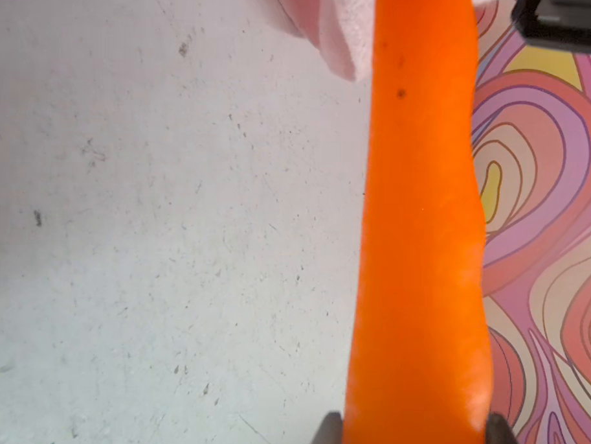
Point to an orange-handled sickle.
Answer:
(420,212)

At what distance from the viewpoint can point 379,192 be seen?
74 millimetres

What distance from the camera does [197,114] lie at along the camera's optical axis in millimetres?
187

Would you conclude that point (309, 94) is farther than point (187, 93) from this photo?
Yes

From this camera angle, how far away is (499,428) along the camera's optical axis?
68 millimetres

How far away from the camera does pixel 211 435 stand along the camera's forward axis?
8.02 inches

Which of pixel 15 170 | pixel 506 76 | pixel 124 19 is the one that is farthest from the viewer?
pixel 506 76

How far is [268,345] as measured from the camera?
234mm

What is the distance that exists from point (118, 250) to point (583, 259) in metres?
0.64

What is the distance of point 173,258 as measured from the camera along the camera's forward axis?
0.597ft

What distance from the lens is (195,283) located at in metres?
0.19

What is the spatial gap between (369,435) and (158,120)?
135 millimetres

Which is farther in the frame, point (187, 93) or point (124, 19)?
point (187, 93)

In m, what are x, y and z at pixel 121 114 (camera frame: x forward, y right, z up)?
(0.160, -0.054, 0.034)

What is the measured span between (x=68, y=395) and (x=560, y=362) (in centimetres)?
69.9

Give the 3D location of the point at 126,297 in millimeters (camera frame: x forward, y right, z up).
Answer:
(166, -53, -23)

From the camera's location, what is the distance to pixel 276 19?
0.23 m

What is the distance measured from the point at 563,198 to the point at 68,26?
2.082 feet
